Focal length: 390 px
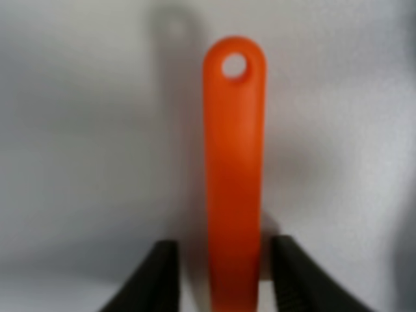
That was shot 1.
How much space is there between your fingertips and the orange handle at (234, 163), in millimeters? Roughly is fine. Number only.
41
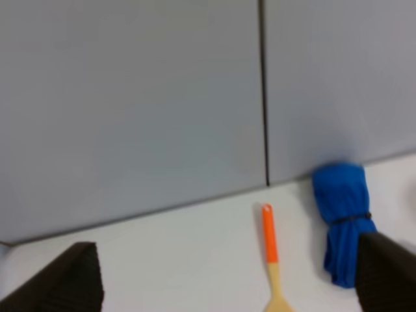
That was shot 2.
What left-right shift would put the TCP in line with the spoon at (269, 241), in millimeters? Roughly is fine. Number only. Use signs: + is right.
+74
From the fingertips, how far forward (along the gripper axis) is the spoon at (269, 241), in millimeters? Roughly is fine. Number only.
324
